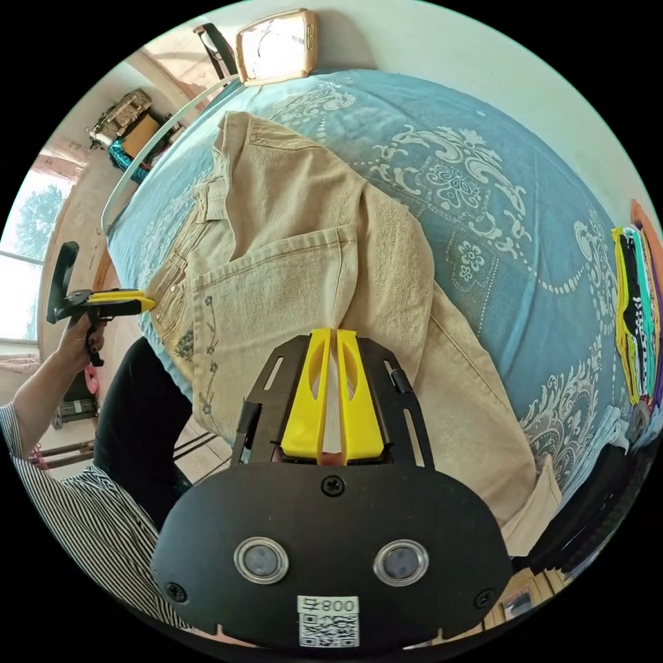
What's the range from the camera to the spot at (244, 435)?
6.2 cm, roughly.
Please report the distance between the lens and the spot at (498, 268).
Maybe 16.2 cm.
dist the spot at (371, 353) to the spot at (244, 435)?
Around 7.0 cm.
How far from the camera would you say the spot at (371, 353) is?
About 9.9 cm from the camera.
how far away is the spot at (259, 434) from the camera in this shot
Estimated at 6.2 cm.
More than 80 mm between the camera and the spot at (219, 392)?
yes
